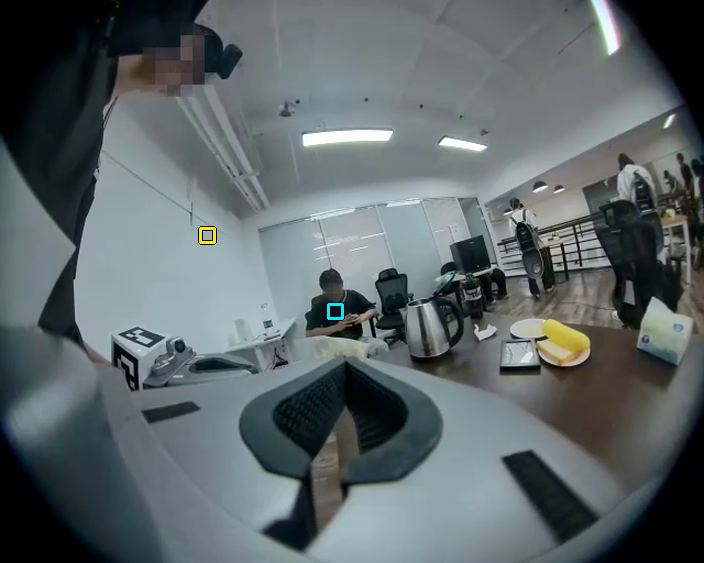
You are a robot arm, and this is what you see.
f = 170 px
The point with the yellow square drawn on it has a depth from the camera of 1.52 m.
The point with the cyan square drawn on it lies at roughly 1.50 m from the camera.
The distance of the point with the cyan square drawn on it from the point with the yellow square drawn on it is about 1.67 m.
